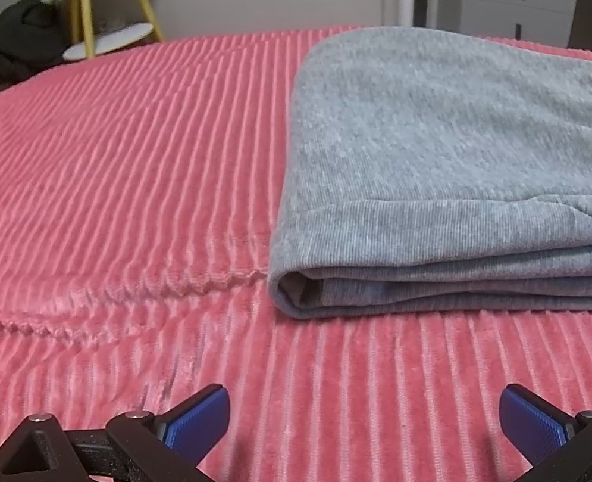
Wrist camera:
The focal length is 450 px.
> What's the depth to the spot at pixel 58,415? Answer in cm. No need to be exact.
It's roughly 19 cm from the lens.
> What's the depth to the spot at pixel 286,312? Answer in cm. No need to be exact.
It's roughly 23 cm from the lens.
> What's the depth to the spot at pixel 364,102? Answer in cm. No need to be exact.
It's roughly 28 cm from the lens.
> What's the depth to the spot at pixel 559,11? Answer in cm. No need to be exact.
It's roughly 115 cm from the lens.
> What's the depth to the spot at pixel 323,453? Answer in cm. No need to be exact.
It's roughly 17 cm from the lens.
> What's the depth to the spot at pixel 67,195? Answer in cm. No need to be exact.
It's roughly 34 cm from the lens.
